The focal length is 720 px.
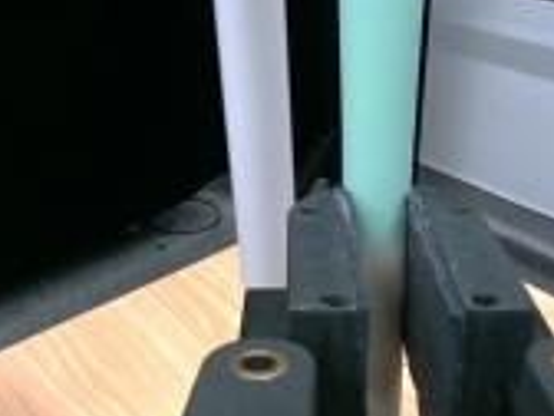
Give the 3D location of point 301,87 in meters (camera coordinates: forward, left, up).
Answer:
(2.024, -0.073, 0.340)

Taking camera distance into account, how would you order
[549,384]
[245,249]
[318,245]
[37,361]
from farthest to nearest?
[37,361] > [245,249] > [318,245] > [549,384]

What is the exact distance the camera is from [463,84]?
6.073ft

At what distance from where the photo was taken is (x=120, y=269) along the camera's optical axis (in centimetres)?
181.2

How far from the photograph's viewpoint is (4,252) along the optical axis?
5.454 ft

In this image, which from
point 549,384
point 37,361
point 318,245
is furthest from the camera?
point 37,361

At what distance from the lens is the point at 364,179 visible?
0.097 m

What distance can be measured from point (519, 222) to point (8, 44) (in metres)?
1.274

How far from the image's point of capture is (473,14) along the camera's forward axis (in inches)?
68.53

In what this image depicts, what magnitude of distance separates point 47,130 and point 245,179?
1500mm

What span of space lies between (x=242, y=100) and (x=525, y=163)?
1697 mm

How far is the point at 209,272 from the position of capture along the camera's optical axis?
0.688 metres

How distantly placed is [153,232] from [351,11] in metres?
1.897

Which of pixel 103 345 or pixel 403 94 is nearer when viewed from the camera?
pixel 403 94

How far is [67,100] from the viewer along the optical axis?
1.623 meters

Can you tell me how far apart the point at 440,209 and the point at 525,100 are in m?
1.725

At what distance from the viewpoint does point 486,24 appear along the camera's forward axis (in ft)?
5.622

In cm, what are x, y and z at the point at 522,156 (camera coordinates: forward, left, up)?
(176.7, -61.8, 12.9)

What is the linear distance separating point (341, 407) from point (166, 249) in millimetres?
1814

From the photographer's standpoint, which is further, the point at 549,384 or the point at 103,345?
the point at 103,345

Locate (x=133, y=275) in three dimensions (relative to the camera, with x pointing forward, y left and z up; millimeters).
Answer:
(1777, 347, -165)

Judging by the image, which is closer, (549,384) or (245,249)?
(549,384)

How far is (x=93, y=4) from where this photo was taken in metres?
1.577
